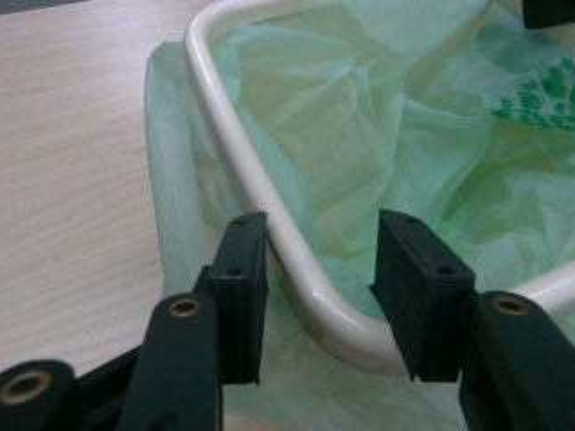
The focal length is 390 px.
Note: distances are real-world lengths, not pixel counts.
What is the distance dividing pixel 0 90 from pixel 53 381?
0.36 m

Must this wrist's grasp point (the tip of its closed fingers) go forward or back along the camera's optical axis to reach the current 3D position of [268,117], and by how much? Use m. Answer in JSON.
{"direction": "forward", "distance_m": 0.060}

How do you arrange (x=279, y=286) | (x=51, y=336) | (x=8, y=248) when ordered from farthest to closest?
(x=8, y=248), (x=51, y=336), (x=279, y=286)

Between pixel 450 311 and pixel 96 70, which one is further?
pixel 96 70

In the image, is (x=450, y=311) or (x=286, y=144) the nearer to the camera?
(x=450, y=311)

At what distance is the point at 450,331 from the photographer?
7.3cm

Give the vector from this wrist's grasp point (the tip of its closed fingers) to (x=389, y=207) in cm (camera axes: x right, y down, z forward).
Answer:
(4.2, -1.2, 8.9)

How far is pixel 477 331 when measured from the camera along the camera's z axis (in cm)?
6.7

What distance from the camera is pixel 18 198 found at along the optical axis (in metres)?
0.28

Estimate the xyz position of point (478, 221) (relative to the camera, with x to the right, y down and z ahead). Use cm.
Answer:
(9.7, 0.3, 19.5)

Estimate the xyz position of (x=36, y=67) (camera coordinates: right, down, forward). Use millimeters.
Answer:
(-220, -130, 340)

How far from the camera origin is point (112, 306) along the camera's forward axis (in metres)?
0.24

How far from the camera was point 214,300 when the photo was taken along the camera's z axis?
0.07 metres

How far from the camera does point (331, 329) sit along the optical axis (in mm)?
83

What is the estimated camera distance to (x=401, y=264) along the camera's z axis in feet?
0.27

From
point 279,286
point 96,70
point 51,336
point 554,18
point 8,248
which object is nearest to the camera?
point 279,286

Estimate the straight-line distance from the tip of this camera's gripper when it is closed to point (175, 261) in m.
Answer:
0.04

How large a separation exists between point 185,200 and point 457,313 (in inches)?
3.21

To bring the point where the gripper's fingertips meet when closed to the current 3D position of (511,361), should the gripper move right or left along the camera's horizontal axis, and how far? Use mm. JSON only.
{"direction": "right", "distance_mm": 22}

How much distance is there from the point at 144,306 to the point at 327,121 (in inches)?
6.37

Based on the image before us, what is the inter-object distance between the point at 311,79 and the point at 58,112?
24.4 centimetres

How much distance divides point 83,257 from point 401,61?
22.8 cm

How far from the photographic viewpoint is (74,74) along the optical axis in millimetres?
339

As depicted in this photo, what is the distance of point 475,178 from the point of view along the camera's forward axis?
20.4cm

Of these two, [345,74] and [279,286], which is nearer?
[279,286]

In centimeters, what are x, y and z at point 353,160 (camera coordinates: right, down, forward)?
(3.2, -2.7, 19.1)

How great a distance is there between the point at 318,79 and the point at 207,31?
0.05 meters
